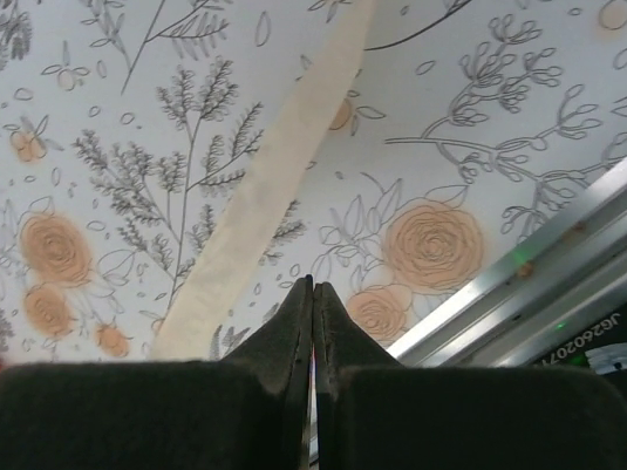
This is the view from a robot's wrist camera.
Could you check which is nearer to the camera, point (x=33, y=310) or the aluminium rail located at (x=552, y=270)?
aluminium rail located at (x=552, y=270)
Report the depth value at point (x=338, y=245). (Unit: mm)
193
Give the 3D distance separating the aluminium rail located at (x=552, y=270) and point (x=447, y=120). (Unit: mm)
73
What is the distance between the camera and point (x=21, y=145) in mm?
208
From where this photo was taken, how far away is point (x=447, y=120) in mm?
163
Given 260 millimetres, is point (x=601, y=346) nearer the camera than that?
yes
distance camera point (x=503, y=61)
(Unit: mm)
152
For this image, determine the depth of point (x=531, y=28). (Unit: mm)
146
